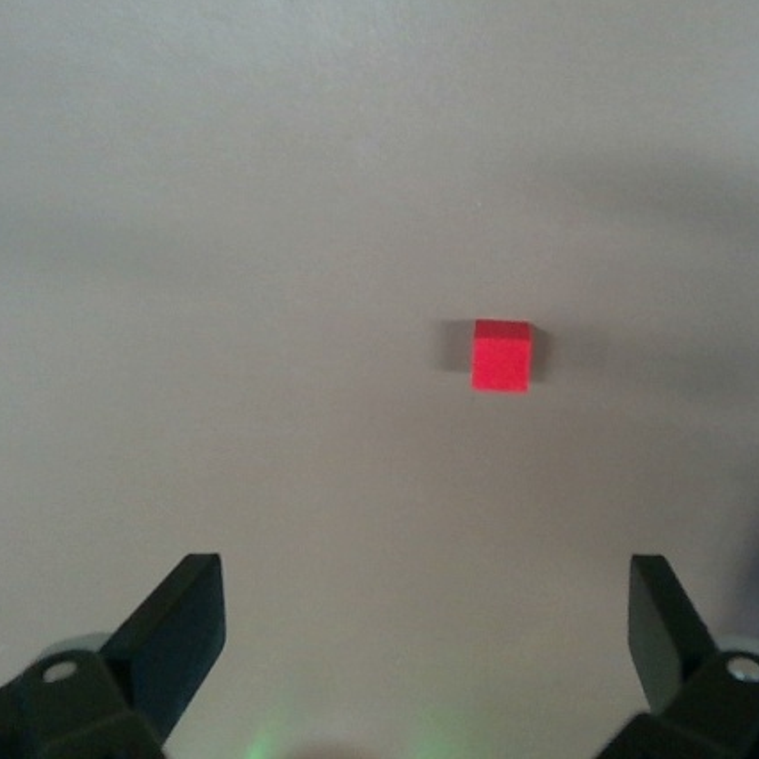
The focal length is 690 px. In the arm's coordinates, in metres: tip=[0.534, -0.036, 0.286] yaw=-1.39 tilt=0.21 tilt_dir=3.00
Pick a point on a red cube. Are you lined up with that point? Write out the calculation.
Red cube: pixel (501, 355)
Where the gripper would land: (483, 309)
Gap right in the picture ≈ 0.012 m
Gap up in the picture ≈ -0.020 m
Picture right, in the arm's axes = (cos(yaw), sin(yaw)) = (cos(-1.39), sin(-1.39)) = (0.180, -0.984)
Picture up, in the arm's axes = (-sin(yaw), cos(yaw)) = (0.984, 0.180)
Move = gap right * picture right + gap up * picture up = 0.012 * (0.180, -0.984) + (-0.020) * (0.984, 0.180) = (-0.018, -0.015) m
Goal = tip + move = (0.534, -0.036) + (-0.018, -0.015) = (0.516, -0.051) m
Distance to move = sqrt((-0.018)^2 + (-0.015)^2) = 0.023 m
Lined up (within 0.02 m)? 0.023 >= 0.02, so no
